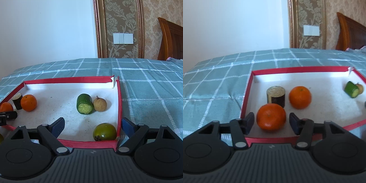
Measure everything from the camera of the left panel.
The longan at pixel x=100, y=103 is roughly 3.0 centimetres across.
Comparing how far the green tomato at pixel x=104, y=131 and the longan at pixel x=100, y=103 are from the camera, the farther is the longan.
